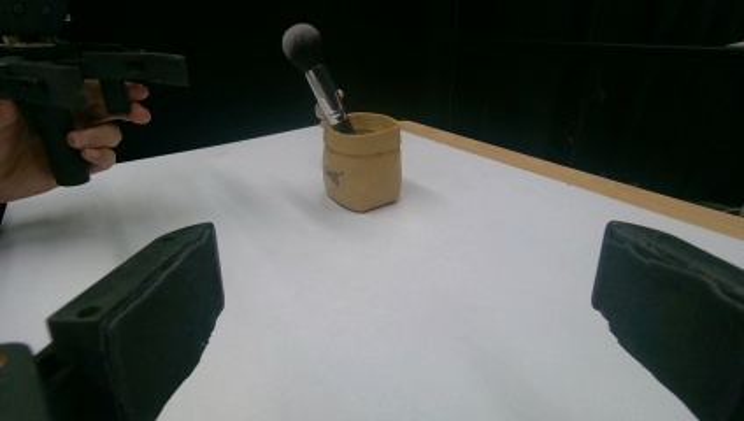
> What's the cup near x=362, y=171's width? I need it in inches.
2.9 inches
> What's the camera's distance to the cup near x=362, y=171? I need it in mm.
347 millimeters
